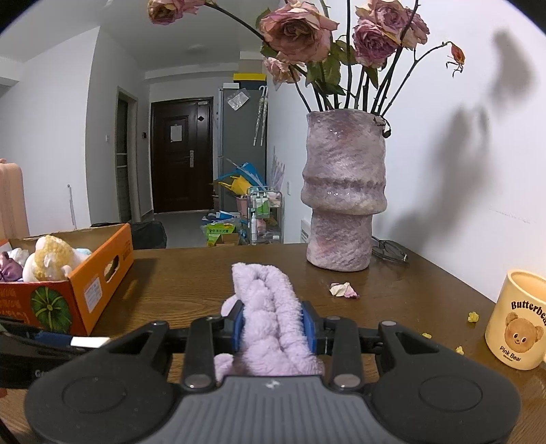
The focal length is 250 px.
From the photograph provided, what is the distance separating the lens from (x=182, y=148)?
4070mm

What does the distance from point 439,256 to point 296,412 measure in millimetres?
466

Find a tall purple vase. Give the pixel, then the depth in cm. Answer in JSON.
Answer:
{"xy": [343, 201], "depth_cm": 32.7}

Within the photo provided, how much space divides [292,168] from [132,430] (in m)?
1.625

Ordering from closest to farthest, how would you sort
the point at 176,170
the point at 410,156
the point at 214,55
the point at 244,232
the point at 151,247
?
the point at 410,156, the point at 151,247, the point at 244,232, the point at 214,55, the point at 176,170

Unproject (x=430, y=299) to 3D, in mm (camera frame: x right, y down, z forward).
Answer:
(209, 70, 288)

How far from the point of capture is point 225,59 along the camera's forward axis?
323.9cm

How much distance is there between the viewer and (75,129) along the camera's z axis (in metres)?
1.818

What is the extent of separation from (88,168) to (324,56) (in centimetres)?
283.8

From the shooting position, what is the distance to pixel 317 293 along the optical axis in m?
0.313

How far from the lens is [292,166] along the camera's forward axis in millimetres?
1588

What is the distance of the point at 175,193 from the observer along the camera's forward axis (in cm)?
432.3

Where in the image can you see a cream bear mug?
(519,321)

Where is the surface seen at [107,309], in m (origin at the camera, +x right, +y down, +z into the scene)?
(-0.202, 0.077, 0.254)

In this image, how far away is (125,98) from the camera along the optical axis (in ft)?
9.171

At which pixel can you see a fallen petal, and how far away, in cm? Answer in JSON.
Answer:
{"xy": [343, 290], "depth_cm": 30.4}

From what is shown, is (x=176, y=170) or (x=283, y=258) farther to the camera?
(x=176, y=170)

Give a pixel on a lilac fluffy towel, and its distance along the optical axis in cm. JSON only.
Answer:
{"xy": [266, 300], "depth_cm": 12.5}

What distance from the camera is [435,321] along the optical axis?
241 millimetres

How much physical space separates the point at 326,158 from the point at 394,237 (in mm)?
318
